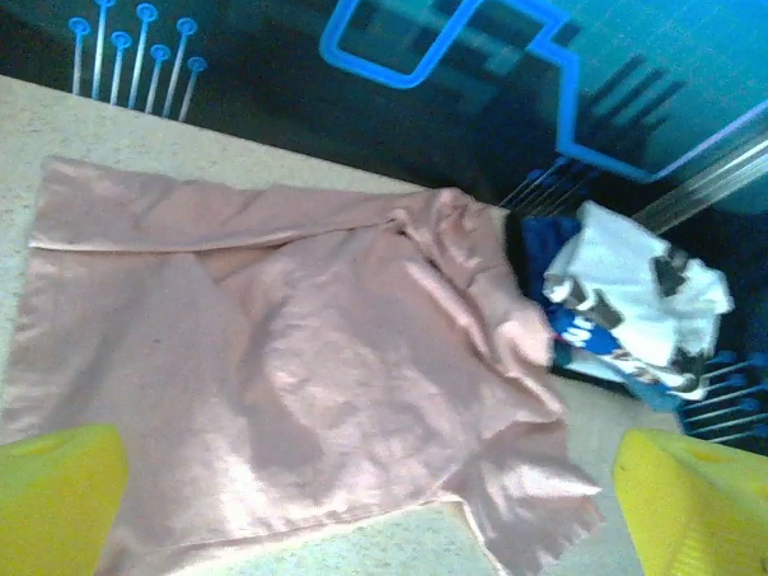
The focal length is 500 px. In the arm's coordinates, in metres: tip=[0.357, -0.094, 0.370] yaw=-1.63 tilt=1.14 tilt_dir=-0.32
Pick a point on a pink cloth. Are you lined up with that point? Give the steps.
Pink cloth: pixel (305, 359)
Spot straight below the gripper: (127, 559)
Gap right in the image ≈ 0.124 m
Gap up in the image ≈ 0.184 m
Image right, in the arm's axes = (cos(yaw), sin(yaw)) = (cos(-1.63), sin(-1.63)) = (-0.059, -0.998)
Image up, in the arm's axes = (-sin(yaw), cos(yaw)) = (0.998, -0.059)
Move = gap right × image right + gap up × image up = 0.124 × (-0.059, -0.998) + 0.184 × (0.998, -0.059) = (0.176, -0.135) m
Goal = tip + move = (0.357, -0.094) + (0.176, -0.135) = (0.533, -0.229) m
Length of the move = √(0.176² + (-0.135)²) = 0.222 m
Lined up (within 0.02 m)? 0.222 ≥ 0.02, so no
